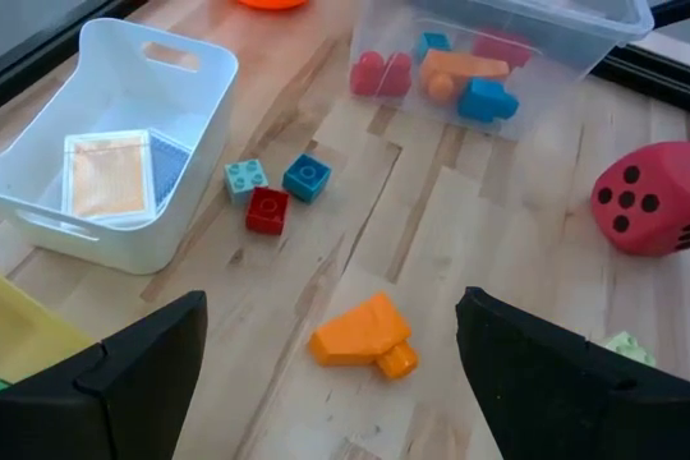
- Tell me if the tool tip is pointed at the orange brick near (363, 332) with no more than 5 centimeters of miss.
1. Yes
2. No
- 2.
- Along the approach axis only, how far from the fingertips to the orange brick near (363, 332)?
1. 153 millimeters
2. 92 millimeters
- 1.
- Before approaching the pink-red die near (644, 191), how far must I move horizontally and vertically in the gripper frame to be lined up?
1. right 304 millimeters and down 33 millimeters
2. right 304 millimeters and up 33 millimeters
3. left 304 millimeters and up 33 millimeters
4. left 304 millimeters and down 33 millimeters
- 1.
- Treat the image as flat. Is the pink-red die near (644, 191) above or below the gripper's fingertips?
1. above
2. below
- 1.
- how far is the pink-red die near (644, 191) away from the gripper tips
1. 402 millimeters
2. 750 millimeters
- 1.
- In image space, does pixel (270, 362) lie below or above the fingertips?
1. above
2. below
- 2.
